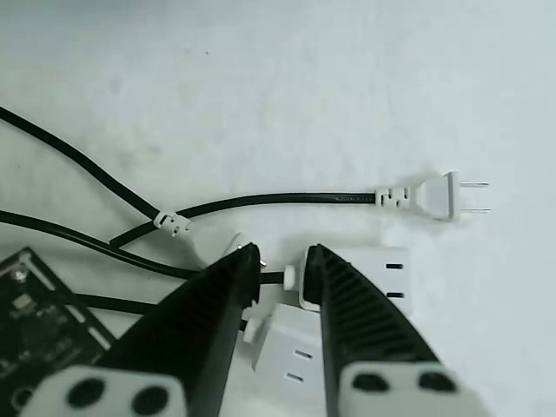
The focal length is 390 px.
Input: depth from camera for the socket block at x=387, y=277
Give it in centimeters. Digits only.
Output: 17.1
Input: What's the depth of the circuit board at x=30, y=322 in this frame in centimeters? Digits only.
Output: 17.7
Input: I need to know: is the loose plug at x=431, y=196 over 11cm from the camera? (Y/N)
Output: Y
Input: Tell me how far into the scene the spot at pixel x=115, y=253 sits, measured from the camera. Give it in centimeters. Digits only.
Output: 18.7
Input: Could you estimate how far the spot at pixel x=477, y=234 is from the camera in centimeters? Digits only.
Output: 19.8
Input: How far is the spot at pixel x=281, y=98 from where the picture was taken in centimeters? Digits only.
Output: 20.9
